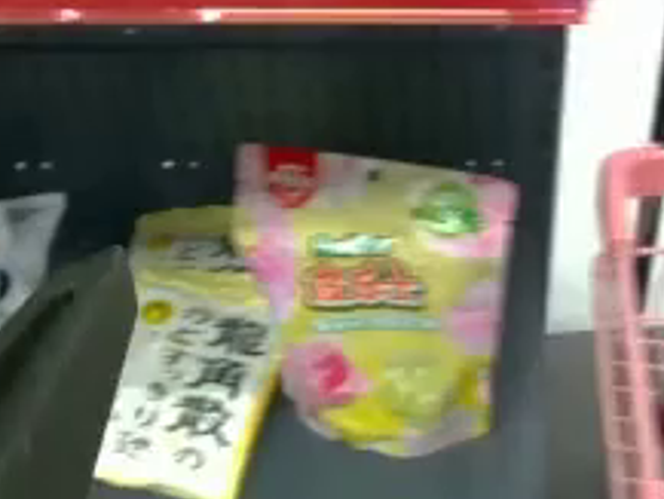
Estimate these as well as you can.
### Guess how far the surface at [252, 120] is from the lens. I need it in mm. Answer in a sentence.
The surface at [252, 120] is at a depth of 792 millimetres.

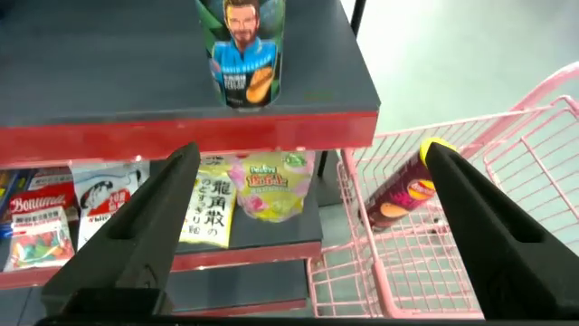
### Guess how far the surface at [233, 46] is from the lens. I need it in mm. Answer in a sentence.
The surface at [233, 46] is at a depth of 221 millimetres.

